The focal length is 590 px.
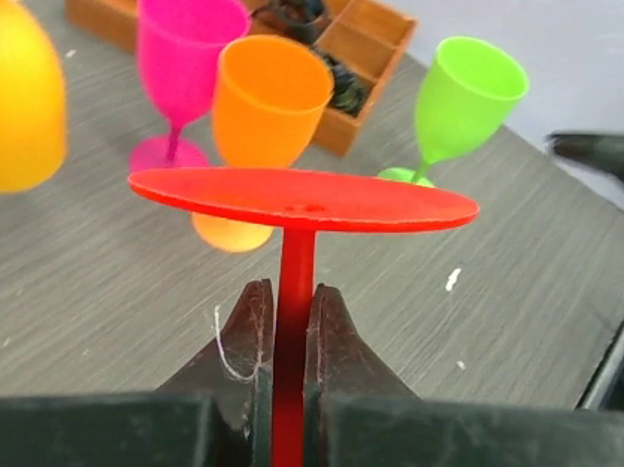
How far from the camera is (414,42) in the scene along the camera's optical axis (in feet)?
2.73

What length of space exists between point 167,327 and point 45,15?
407 millimetres

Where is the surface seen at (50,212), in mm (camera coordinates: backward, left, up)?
(-481, 218, 17)

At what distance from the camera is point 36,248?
0.46 m

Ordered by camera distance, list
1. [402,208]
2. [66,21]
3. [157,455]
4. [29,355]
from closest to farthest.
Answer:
[157,455] < [402,208] < [29,355] < [66,21]

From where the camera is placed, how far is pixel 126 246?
1.580ft

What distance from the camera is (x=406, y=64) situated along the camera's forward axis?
0.79m

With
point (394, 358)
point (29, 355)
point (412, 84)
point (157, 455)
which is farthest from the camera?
point (412, 84)

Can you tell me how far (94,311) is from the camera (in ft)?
1.44

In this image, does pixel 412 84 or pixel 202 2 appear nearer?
pixel 202 2

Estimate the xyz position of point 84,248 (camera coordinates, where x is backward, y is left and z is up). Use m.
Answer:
(-0.469, 0.185, -0.012)

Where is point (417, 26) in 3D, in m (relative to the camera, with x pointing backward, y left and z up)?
(-0.832, -0.149, 0.294)

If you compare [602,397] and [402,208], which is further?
[602,397]

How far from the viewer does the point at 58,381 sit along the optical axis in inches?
15.72

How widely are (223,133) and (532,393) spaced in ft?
1.12

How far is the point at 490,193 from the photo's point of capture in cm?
66.5

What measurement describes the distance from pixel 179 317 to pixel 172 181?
352 mm

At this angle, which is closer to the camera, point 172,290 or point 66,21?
point 172,290

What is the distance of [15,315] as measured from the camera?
0.42 m

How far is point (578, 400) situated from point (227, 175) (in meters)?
0.49

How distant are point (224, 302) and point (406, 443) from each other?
1.485ft

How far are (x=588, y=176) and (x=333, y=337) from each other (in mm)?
729

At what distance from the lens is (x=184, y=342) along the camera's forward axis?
0.45 m
